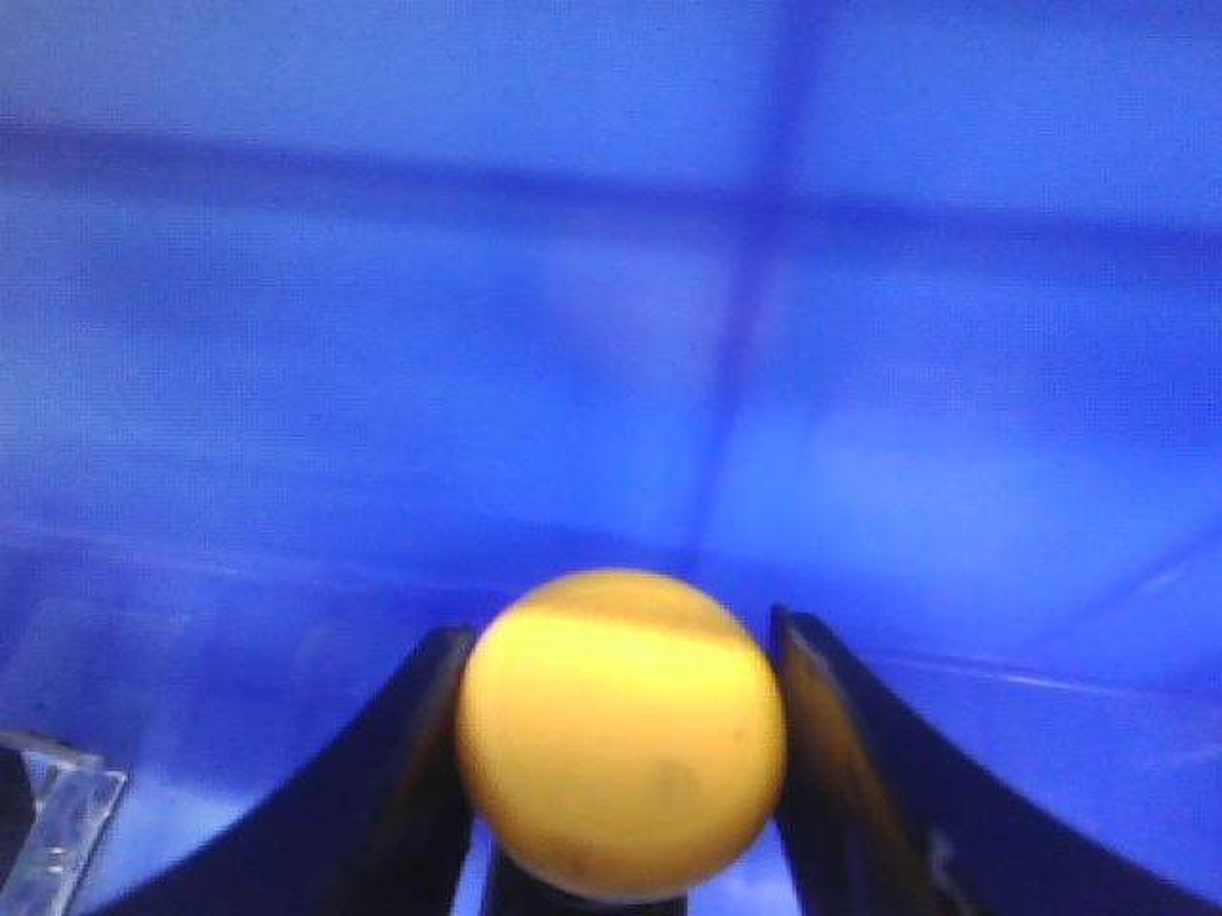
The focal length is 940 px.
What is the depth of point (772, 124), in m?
0.077
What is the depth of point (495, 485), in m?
0.143
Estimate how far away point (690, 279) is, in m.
0.095
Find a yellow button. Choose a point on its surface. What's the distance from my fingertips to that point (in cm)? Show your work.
Where the fingertips would meet: pixel (629, 693), depth ≈ 11.7 cm
Yellow button: pixel (621, 720), depth ≈ 9.6 cm
Forward = object depth − fingertip depth = 9.6 − 11.7 = -2.1 cm
Right of the fingertips ≈ -0.1 cm
Down from the fingertips ≈ -0.3 cm
Distance = √(forward² + right² + down²) = √((-2.1)² + (-0.1)² + (-0.3)²) = 2.1 cm
